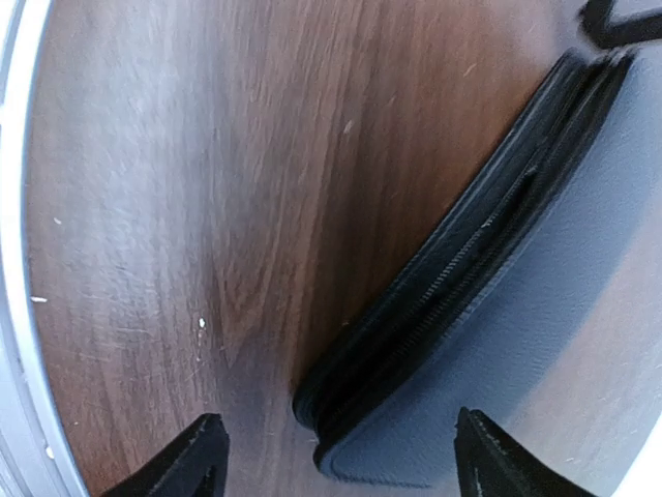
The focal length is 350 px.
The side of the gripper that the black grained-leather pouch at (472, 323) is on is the right.
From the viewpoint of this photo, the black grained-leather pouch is 13 centimeters away.
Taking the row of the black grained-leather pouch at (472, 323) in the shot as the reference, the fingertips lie below it.
